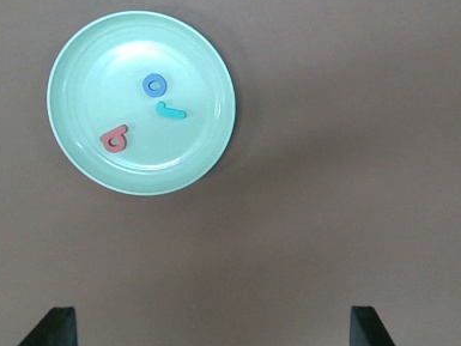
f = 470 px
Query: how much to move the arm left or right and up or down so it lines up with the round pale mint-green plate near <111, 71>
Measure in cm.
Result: Adjust 13.2 cm to the left and 10.8 cm up.
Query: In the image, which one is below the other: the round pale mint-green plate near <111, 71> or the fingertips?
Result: In the image, the fingertips are below the round pale mint-green plate near <111, 71>.
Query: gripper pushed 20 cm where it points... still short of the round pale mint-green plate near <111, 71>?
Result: yes
